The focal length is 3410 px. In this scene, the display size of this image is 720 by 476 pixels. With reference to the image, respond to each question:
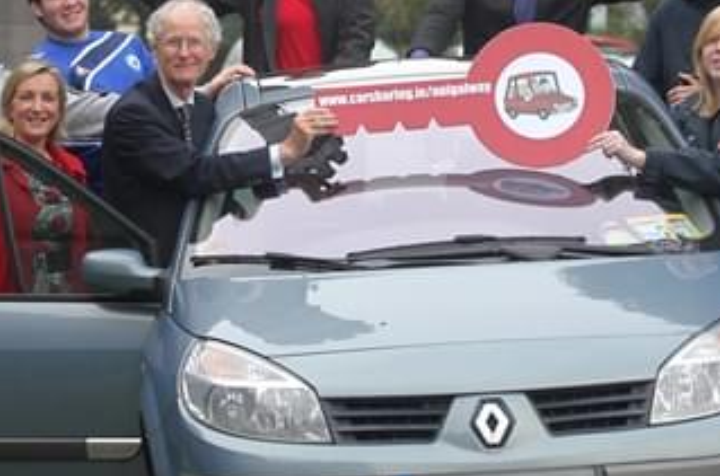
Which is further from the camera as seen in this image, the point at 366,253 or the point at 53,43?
the point at 53,43

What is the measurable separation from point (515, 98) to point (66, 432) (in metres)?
1.65

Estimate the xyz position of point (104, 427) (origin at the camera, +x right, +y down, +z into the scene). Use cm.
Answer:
(-73, 54, 974)

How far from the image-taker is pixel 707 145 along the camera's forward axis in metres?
10.8

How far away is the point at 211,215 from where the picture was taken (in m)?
10.1

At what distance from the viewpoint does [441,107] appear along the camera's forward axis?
10.2 meters

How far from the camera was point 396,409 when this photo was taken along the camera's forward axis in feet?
29.2

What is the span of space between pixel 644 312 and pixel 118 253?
5.14 feet

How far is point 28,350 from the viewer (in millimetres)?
9717

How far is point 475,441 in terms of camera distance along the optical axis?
8.86 metres

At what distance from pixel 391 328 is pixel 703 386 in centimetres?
84

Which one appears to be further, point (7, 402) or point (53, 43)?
point (53, 43)

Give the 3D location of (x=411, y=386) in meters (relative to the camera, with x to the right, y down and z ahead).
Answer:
(0.14, 0.39, 8.89)

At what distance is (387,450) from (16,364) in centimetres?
137

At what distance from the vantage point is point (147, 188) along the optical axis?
1056cm

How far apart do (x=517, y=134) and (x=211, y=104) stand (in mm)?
1159

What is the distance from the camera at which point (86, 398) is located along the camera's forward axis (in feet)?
31.9

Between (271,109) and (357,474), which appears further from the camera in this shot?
(271,109)

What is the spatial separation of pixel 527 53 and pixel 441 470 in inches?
70.1

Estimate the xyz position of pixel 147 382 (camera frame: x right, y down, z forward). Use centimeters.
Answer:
(-59, 40, 949)

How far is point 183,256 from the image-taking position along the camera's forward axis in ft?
32.3
